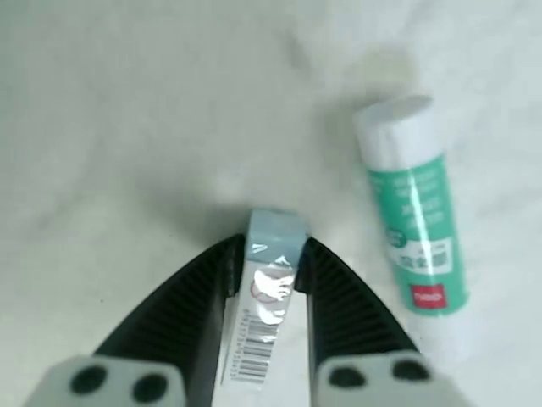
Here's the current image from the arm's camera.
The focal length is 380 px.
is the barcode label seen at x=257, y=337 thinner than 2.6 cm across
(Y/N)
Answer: Y.
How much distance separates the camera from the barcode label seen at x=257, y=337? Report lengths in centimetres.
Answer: 12.8 cm.
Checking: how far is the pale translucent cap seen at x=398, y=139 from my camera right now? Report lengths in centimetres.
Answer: 10.8 cm.
